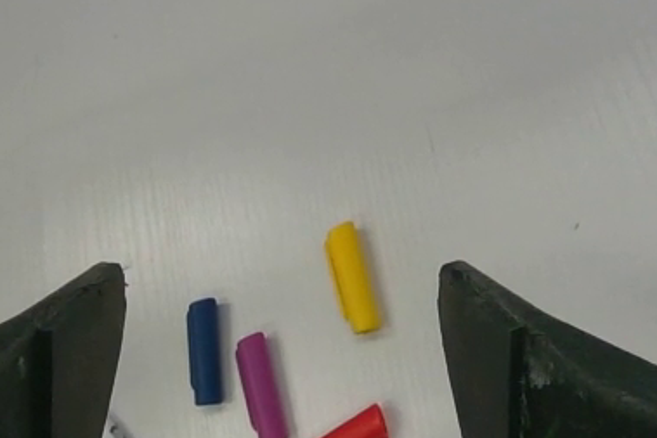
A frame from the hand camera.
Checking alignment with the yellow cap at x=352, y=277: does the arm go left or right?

Right.

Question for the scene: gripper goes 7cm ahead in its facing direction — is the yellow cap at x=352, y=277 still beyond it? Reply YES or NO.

NO

